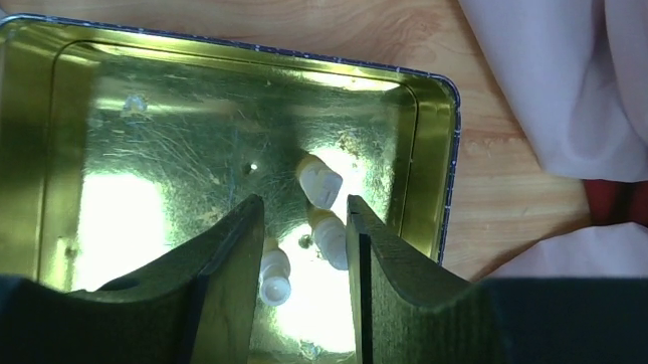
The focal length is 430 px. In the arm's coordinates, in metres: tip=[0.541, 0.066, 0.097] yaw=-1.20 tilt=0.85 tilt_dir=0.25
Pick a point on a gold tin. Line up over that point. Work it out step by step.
Gold tin: at (149, 123)
Spot straight below the gripper: (292, 187)
Offset right in the picture ≈ -0.067 m
Offset up in the picture ≈ 0.030 m
Picture right, in the arm's axes = (cos(yaw), sin(yaw)) = (cos(-1.20), sin(-1.20)) = (0.362, -0.932)
Picture up, in the arm's axes = (-sin(yaw), cos(yaw)) = (0.932, 0.362)
Move = offset right * picture right + offset up * picture up = -0.067 * (0.362, -0.932) + 0.030 * (0.932, 0.362) = (0.004, 0.073) m
New position = tip + move = (0.541, 0.066) + (0.004, 0.073) = (0.545, 0.139) m
Distance to move = sqrt(0.004^2 + 0.073^2) = 0.073 m
Lined up already (within 0.02 m)? 0.073 >= 0.02, so no
